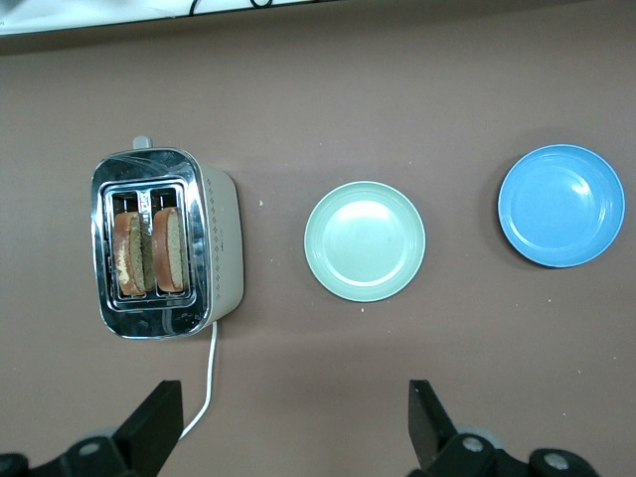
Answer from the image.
If I'm looking through this camera, how far away is the spot at (594, 459)? Reply in plain English. In this image, the depth of the spot at (594, 459) is roughly 0.637 meters.
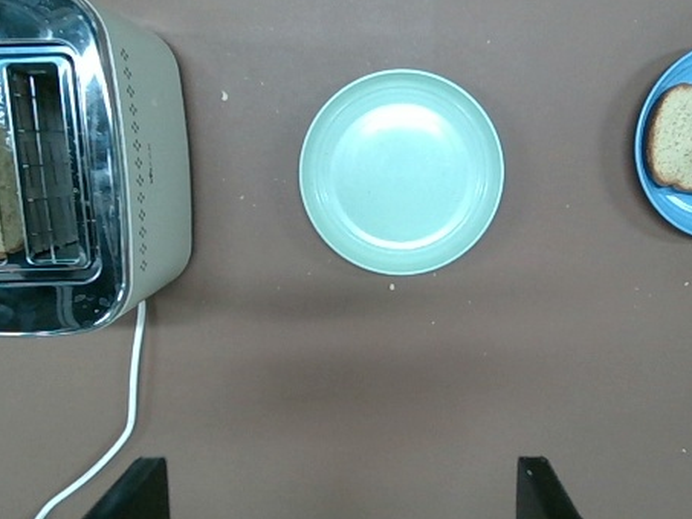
If I'm looking through this camera, how far away is the spot at (248, 423)? Reply in plain English. In this image, the depth of the spot at (248, 423) is roughly 0.648 meters.
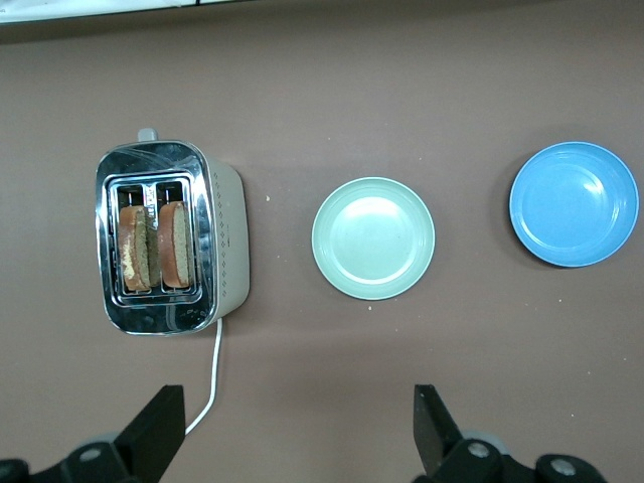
If I'm looking through this camera, how far away is the spot at (182, 155)? Reply in plain English. In this image, the depth of the spot at (182, 155) is roughly 0.487 meters.
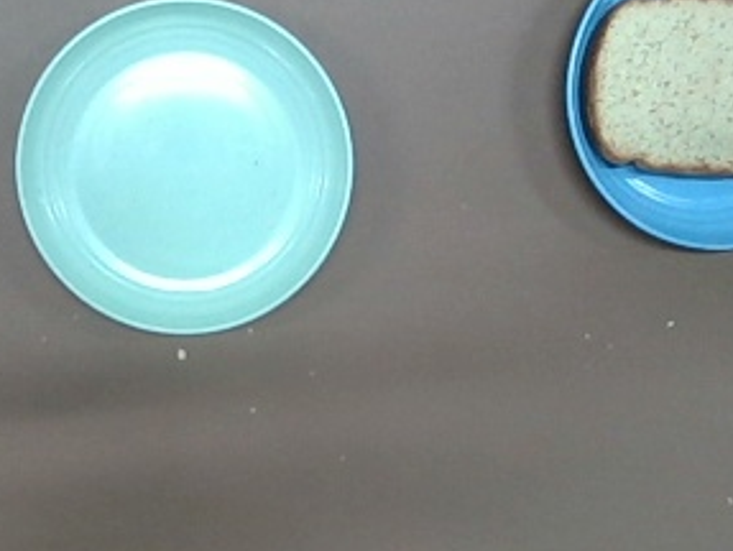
If I'm looking through this camera, how far away is the spot at (496, 363)? Reply in plain English. In this image, the depth of the spot at (496, 363) is roughly 0.654 meters.
